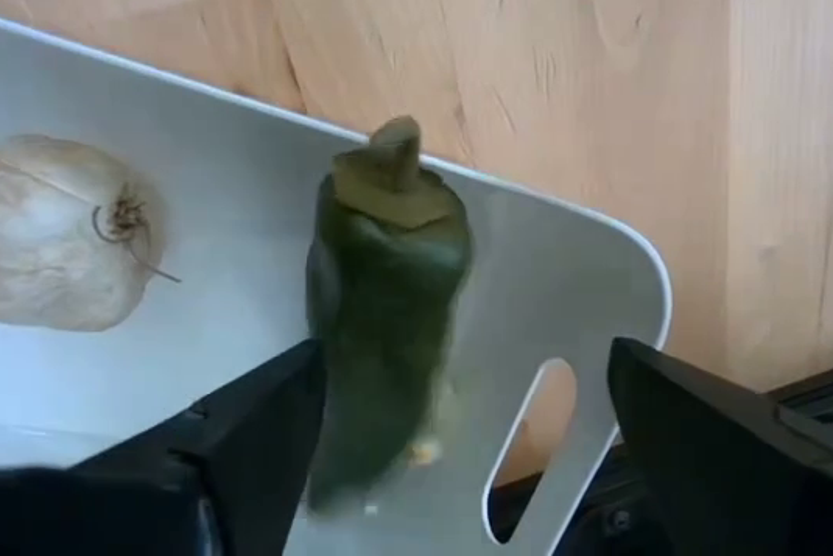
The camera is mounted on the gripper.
### Is it true that the white garlic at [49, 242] is anywhere but the left half of the image?
[A] no
[B] yes
[A] no

### To get the white garlic more centred, should the arm rotate the camera a bit left?
[A] yes
[B] no
[A] yes

